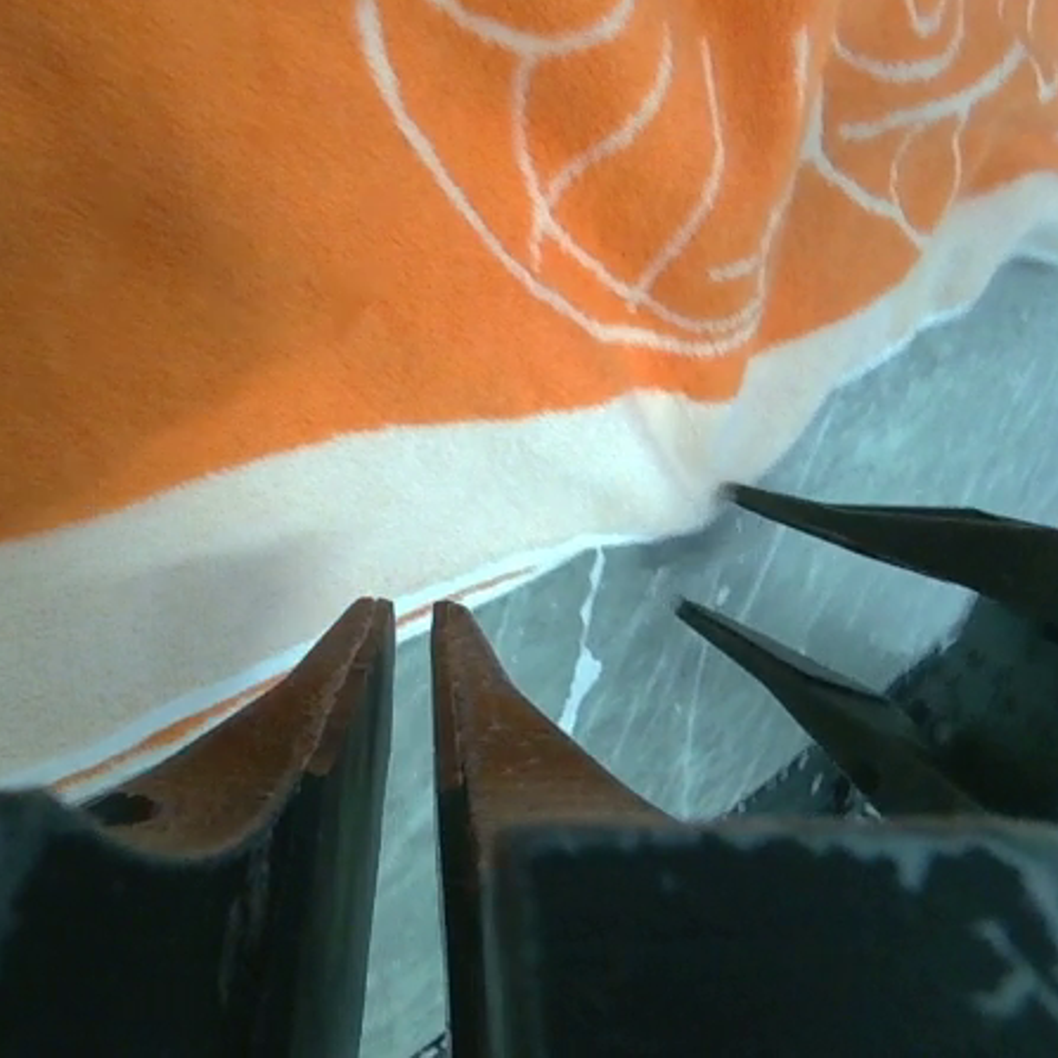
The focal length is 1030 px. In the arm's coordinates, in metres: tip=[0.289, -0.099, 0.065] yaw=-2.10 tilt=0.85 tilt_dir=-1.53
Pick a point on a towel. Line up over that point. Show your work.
Towel: at (102, 289)
Where the gripper would land: (212, 494)
Offset right in the image ≈ -0.017 m
Offset up in the image ≈ 0.040 m
Image right, in the arm's axes = (cos(yaw), sin(yaw)) = (cos(-2.10), sin(-2.10)) = (-0.505, -0.863)
Image up, in the arm's axes = (-sin(yaw), cos(yaw)) = (0.863, -0.505)
Move = offset right × image right + offset up × image up = -0.017 × (-0.505, -0.863) + 0.040 × (0.863, -0.505) = (0.043, -0.006) m
New position = tip + move = (0.289, -0.099) + (0.043, -0.006) = (0.332, -0.105) m
Length of the move = √(0.043² + (-0.006)²) = 0.043 m
Lined up to begin with (within 0.02 m)? 0.043 ≥ 0.02, so no
